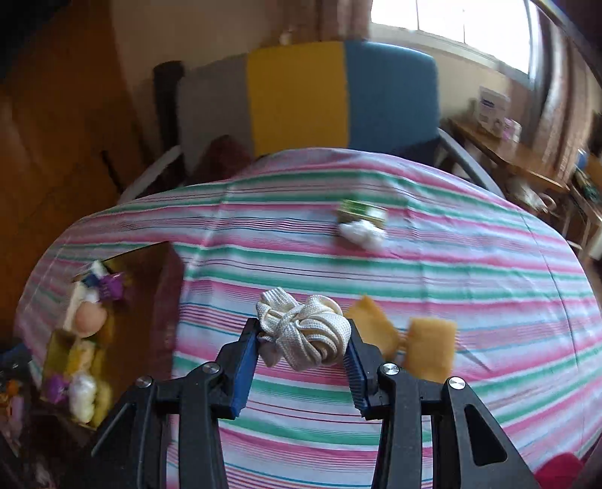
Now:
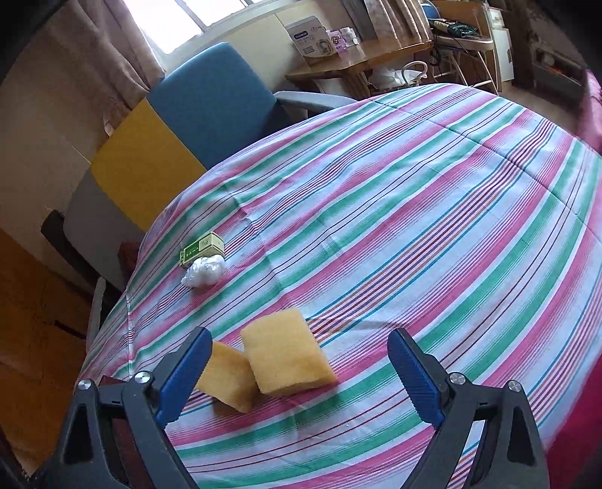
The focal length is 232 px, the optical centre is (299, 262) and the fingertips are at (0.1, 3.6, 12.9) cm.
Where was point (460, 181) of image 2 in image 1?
[542, 311]
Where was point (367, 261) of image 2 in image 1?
[484, 319]
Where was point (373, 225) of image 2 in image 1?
[494, 299]
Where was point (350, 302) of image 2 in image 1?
[467, 336]
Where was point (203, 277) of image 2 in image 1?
[365, 239]
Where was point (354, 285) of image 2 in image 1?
[472, 328]
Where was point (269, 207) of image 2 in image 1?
[431, 229]
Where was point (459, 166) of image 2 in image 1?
[545, 302]
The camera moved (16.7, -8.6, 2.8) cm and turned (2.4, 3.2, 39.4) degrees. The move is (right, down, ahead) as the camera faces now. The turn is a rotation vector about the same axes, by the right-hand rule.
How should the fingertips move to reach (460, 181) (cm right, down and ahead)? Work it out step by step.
Match in image 1: (542, 311)
Lens distortion: too large to triangulate
Depth by eye: about 20.5 cm
Right of the camera: about 18.4 cm
Down from the camera: about -9.3 cm
From the fingertips = (right, down, depth) - fingertips = (18.4, -9.3, 20.5) - (0.1, 3.6, 12.9) = (18.3, -12.9, 7.6) cm
If I closed now, would that point be between the fingertips? no
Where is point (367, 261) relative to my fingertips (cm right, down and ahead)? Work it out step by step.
Match in image 1: (484, 319)
Lens distortion: too large to triangulate
Depth by eye: about 21.9 cm
Right of the camera: about 6.7 cm
Down from the camera: about -0.1 cm
From the fingertips = (right, down, depth) - fingertips = (6.7, -0.1, 21.9) - (0.1, 3.6, 12.9) = (6.6, -3.7, 9.0) cm
If I closed now, would that point be between the fingertips? no
